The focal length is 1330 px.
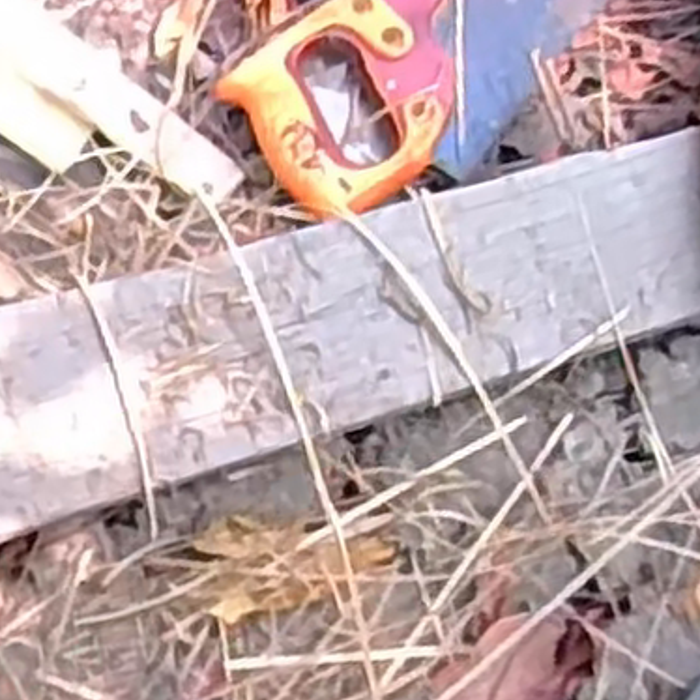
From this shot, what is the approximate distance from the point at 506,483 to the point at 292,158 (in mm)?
204

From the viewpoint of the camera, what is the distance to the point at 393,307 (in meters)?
0.660

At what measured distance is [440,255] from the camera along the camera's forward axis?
0.670 m

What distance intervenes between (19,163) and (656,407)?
367 mm

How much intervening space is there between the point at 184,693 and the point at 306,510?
108mm

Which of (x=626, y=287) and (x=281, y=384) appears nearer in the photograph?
(x=281, y=384)

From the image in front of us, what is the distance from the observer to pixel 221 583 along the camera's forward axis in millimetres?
689

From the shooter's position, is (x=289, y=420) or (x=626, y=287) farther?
(x=626, y=287)

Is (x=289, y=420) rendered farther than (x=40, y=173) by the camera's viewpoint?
No

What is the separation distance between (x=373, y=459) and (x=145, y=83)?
259 millimetres

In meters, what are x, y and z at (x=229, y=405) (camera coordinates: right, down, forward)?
(-0.057, 0.026, 0.632)

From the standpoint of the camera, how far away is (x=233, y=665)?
26.81 inches

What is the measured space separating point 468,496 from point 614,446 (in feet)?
0.268

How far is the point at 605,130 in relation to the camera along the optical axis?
2.511 feet

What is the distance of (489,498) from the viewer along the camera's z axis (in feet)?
2.350

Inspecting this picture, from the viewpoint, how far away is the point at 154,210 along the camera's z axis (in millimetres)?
726

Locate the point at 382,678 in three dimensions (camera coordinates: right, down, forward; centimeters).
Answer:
(1.5, 16.2, 68.8)

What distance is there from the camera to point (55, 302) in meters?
0.618

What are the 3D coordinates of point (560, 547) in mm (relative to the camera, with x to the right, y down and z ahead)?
(107, 100, 711)

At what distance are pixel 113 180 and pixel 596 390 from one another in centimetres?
28.6

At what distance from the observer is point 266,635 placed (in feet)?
2.267
